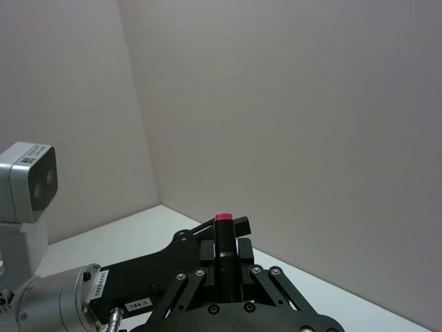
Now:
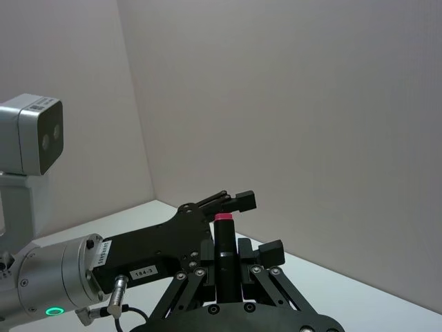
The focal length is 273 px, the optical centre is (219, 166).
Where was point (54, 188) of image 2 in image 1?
[62, 196]
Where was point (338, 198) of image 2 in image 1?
[337, 214]
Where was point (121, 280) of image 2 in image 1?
[116, 313]
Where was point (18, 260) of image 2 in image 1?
[19, 293]
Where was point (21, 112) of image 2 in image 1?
[12, 167]
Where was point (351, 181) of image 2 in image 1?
[351, 198]
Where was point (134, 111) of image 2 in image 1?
[138, 117]
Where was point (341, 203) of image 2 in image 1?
[341, 219]
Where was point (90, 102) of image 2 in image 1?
[95, 111]
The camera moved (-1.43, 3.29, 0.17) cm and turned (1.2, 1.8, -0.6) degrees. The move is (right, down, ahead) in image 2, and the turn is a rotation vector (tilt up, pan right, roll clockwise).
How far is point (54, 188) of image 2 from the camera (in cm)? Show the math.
In image 1: (62, 196)
Lens distortion: small
Without the rotation = (62, 196) rotated by (-1.2, -1.8, 0.6) degrees = (50, 201)
Disparity in y = 201 - 188 = 13 px
Pixels from centre = 201 - 166 = 35 px
Depth = (focal length * move down - pixels from centre * move ahead) / disparity = (273 * 3.29 - 35 * 0.17) / 13 = (898.17 - 5.95) / 13 = 892.22 / 13 = 68.6 cm
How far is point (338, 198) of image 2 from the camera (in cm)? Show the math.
In image 1: (337, 214)
Lens distortion: small
Without the rotation = (337, 214) rotated by (-1.2, -1.8, 0.6) degrees = (327, 220)
Disparity in y = 220 - 198 = 22 px
Pixels from centre = 220 - 166 = 54 px
Depth = (focal length * move down - pixels from centre * move ahead) / disparity = (273 * 3.29 - 54 * 0.17) / 22 = (898.17 - 9.18) / 22 = 888.99 / 22 = 40.4 cm
